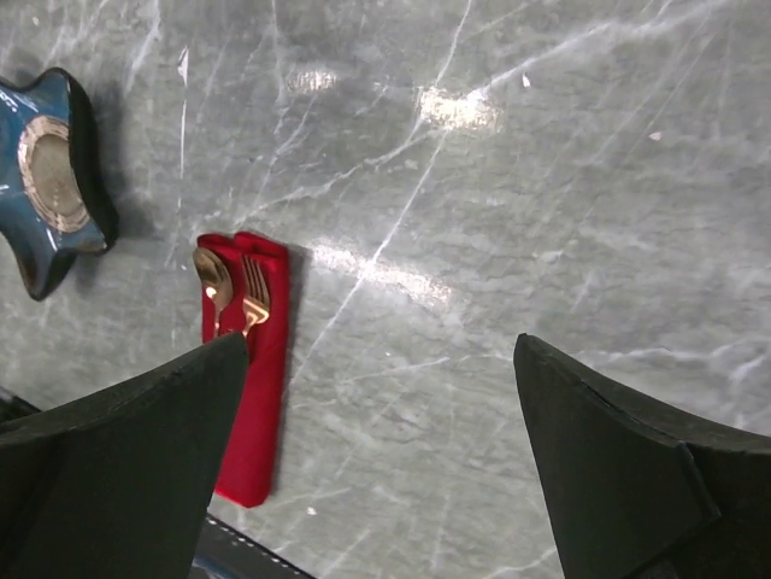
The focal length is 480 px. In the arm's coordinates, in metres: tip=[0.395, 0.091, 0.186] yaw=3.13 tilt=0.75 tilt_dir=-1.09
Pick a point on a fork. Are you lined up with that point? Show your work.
Fork: at (255, 304)
Going straight down, the gripper lands at: (498, 259)
Error right in the image ≈ -0.183 m
Error up in the image ≈ -0.046 m
Image right, in the arm's axes = (cos(yaw), sin(yaw)) = (cos(3.13), sin(3.13)) = (-1.000, 0.012)
Image up, in the arm's axes = (-sin(yaw), cos(yaw)) = (-0.012, -1.000)
Move = error right * image right + error up * image up = -0.183 * (-1.000, 0.012) + (-0.046) * (-0.012, -1.000) = (0.184, 0.044) m
Target = tip + move = (0.395, 0.091) + (0.184, 0.044) = (0.579, 0.135) m
Distance to move = sqrt(0.184^2 + 0.044^2) = 0.189 m
Lined up (within 0.02 m)? 0.189 >= 0.02, so no
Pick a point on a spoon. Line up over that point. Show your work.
Spoon: at (212, 272)
Going straight down, the gripper lands at: (498, 259)
Error right in the image ≈ -0.218 m
Error up in the image ≈ -0.021 m
Image right, in the arm's axes = (cos(yaw), sin(yaw)) = (cos(3.13), sin(3.13)) = (-1.000, 0.012)
Image up, in the arm's axes = (-sin(yaw), cos(yaw)) = (-0.012, -1.000)
Move = error right * image right + error up * image up = -0.218 * (-1.000, 0.012) + (-0.021) * (-0.012, -1.000) = (0.218, 0.018) m
Target = tip + move = (0.395, 0.091) + (0.218, 0.018) = (0.613, 0.109) m
Distance to move = sqrt(0.218^2 + 0.018^2) = 0.219 m
Lined up before the move (within 0.02 m)? 0.219 >= 0.02, so no
